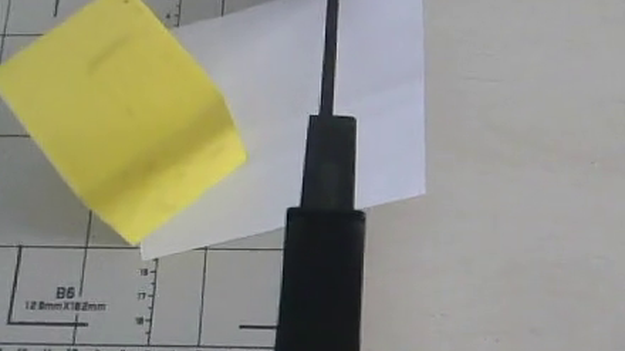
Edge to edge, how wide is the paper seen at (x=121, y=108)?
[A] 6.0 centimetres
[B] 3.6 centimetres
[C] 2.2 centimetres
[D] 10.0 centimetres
A
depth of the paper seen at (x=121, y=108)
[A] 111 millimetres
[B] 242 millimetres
B
